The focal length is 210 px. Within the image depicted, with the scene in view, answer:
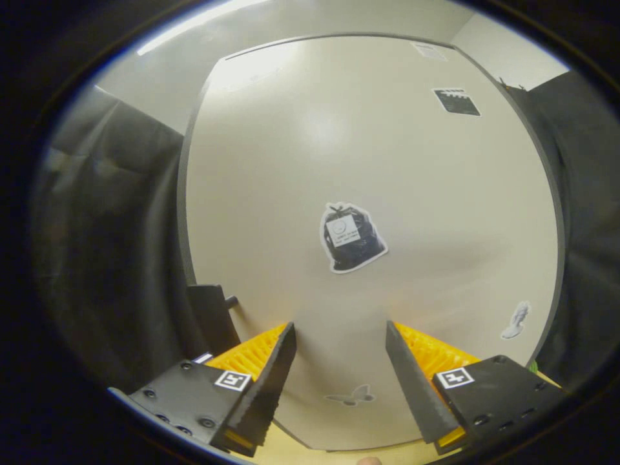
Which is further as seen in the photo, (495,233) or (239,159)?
(239,159)

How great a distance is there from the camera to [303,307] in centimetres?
14.2

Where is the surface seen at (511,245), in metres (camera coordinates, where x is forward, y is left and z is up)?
(0.112, -0.160, -0.010)

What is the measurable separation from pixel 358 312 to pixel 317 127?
16.7 cm

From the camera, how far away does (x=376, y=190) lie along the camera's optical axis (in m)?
0.140

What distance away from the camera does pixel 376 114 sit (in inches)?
5.82

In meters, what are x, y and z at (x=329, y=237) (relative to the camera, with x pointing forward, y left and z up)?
(0.144, -0.013, -0.004)

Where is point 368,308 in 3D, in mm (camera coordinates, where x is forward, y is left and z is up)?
(133, -39, -60)

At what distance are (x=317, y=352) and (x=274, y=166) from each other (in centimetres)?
16.7

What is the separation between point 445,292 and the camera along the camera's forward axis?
122 mm

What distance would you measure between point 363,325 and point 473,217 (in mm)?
124

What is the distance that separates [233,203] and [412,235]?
0.453ft

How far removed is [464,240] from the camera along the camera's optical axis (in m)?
0.123

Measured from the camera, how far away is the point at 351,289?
0.449 ft

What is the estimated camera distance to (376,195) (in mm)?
140

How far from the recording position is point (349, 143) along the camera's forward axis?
14.9 cm

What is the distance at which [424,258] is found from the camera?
128 millimetres

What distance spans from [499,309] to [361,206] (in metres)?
0.151

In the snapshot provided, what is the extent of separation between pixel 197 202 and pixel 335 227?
12.7cm
